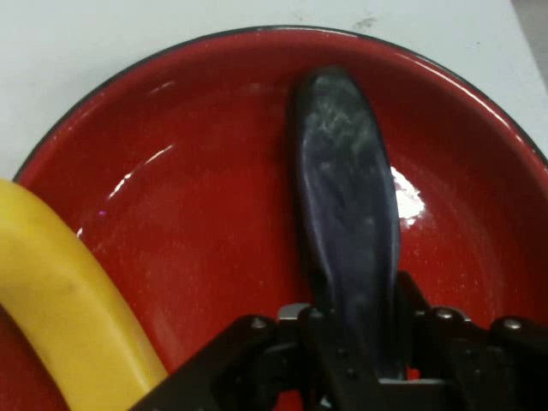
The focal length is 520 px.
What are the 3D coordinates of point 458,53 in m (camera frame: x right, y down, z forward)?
(0.095, -0.078, 0.270)

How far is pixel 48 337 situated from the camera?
0.676ft

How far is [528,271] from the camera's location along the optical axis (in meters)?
0.229

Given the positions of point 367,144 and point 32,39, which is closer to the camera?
point 367,144

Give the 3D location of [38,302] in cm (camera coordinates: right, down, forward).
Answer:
(-9.3, 3.9, 20.6)

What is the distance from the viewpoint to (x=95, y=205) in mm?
250

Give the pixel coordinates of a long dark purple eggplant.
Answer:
(347,197)

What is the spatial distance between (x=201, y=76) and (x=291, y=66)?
0.042 m

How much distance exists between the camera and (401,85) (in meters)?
0.235

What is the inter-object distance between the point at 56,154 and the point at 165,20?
10.3 cm

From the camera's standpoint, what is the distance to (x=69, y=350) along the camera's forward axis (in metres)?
0.205

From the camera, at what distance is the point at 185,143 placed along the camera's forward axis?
259mm

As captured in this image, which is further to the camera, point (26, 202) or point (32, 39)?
point (32, 39)

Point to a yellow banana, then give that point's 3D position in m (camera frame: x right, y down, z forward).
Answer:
(63,299), at (-0.084, 0.038, 0.207)

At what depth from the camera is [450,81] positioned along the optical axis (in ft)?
0.746

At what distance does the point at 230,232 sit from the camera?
9.84 inches

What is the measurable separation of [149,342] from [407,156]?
14.7cm

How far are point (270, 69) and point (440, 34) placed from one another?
0.098m
